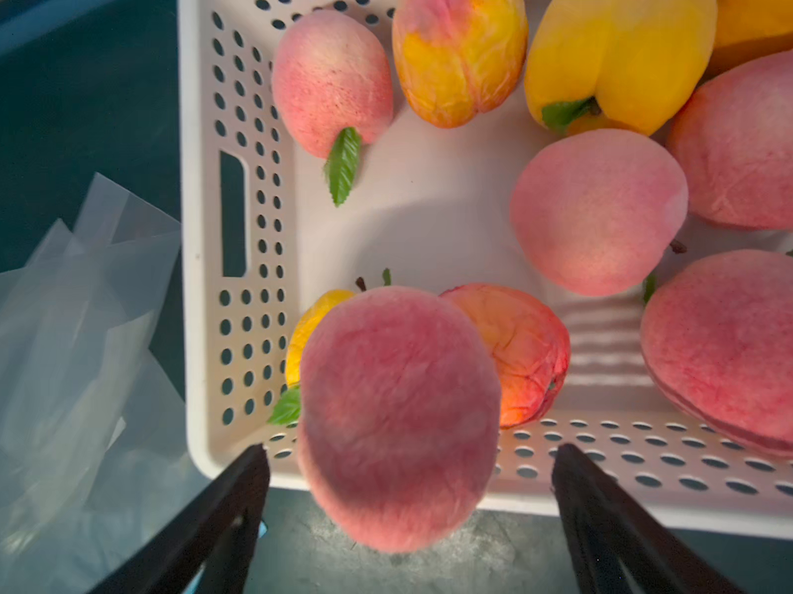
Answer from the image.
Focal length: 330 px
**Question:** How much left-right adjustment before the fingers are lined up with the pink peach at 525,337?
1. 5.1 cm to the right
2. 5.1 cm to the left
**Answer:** 1

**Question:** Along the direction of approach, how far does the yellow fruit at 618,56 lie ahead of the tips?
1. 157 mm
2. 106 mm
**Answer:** 2

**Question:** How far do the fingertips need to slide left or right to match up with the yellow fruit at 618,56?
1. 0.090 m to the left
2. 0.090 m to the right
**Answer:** 2

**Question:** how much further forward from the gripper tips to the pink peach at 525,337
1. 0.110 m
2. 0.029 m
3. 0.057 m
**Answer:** 3

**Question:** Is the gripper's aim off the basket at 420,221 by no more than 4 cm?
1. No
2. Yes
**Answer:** 2

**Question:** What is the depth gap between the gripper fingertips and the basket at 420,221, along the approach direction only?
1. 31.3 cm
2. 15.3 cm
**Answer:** 2

